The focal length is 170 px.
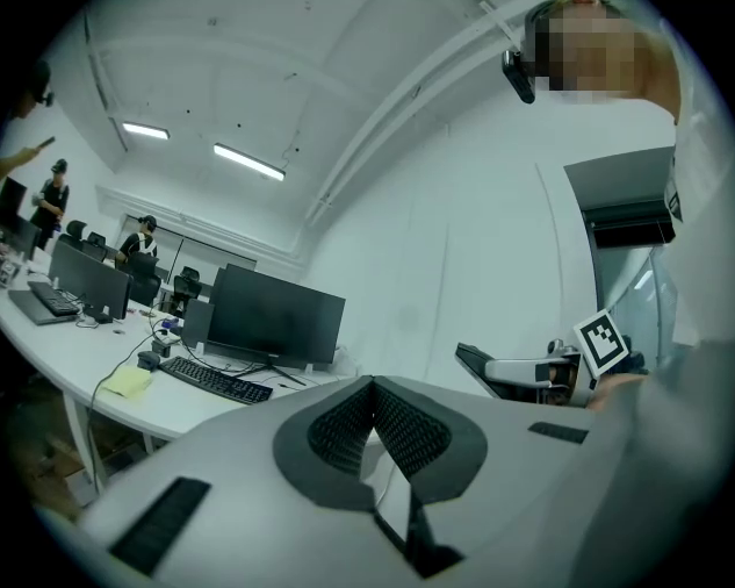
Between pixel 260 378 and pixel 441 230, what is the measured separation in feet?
3.747

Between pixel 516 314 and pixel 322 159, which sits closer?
pixel 516 314

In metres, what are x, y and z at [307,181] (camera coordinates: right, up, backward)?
(-1.083, 1.996, -2.724)

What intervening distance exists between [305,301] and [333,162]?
2.591 metres

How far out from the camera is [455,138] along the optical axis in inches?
36.97

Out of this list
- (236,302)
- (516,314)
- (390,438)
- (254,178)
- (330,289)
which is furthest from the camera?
(254,178)

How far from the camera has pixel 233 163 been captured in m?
2.223

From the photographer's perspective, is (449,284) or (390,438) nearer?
(390,438)

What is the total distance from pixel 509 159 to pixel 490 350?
88.0 centimetres

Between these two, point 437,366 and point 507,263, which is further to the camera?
point 437,366

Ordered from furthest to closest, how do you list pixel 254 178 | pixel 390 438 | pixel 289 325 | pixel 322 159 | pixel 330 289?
1. pixel 254 178
2. pixel 322 159
3. pixel 330 289
4. pixel 289 325
5. pixel 390 438

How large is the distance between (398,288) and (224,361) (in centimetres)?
100.0

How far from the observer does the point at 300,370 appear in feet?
3.019

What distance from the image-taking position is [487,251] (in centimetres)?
61.5

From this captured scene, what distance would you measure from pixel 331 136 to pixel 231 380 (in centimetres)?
286.2

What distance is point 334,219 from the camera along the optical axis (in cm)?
325.3

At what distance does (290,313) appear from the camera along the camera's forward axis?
2.602 feet

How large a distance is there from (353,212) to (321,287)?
3.787 ft

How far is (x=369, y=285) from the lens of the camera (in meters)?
1.312

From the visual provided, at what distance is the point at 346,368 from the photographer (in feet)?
3.442

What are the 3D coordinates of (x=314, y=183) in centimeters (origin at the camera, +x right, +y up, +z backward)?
(-95.7, 197.4, -274.7)

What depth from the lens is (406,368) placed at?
78.5 cm

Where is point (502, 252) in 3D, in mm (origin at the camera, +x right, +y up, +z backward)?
(512, 157, -559)
